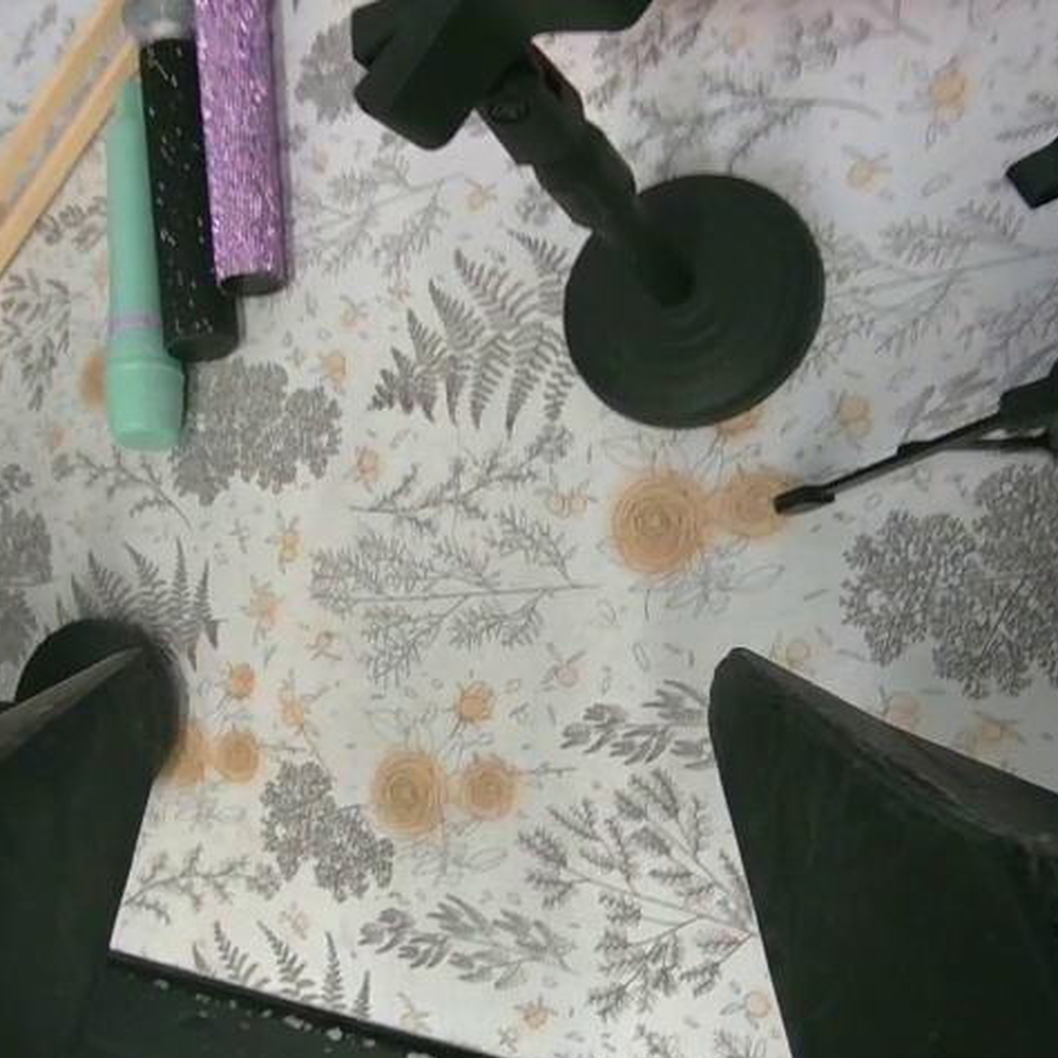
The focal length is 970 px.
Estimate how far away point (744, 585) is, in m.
0.392
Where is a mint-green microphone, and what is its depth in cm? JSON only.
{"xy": [141, 373], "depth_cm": 52.5}
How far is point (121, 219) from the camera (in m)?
0.560
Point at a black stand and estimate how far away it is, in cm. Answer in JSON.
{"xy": [695, 284], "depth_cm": 39.5}
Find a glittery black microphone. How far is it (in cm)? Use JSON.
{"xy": [195, 306], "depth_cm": 52.1}
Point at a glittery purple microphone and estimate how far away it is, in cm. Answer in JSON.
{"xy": [222, 77], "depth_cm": 52.6}
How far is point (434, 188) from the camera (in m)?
0.492
